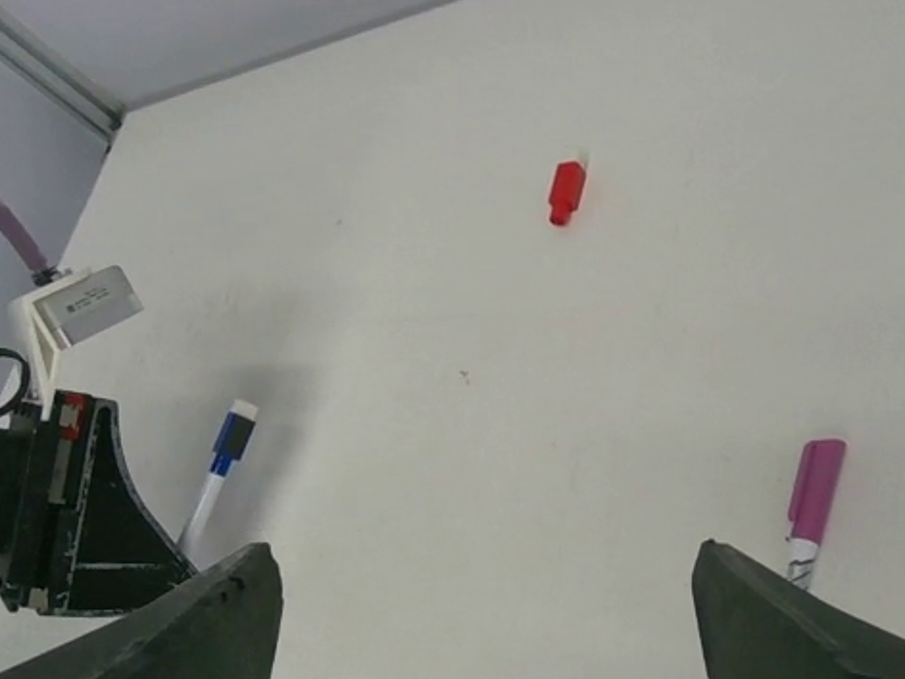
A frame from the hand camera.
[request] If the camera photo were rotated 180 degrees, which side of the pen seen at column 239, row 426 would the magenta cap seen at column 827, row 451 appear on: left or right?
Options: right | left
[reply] left
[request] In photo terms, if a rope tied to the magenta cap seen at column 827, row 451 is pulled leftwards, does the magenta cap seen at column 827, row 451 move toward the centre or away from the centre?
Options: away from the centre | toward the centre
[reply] toward the centre
